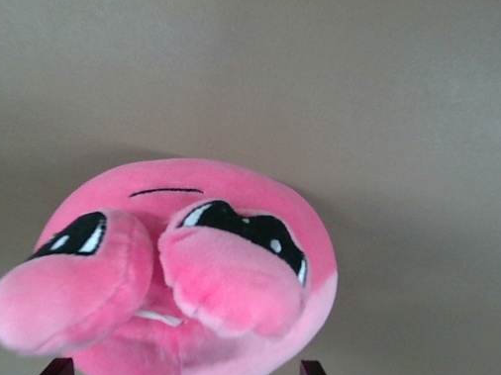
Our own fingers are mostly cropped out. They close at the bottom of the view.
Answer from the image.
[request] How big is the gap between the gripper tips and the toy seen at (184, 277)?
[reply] 60mm.
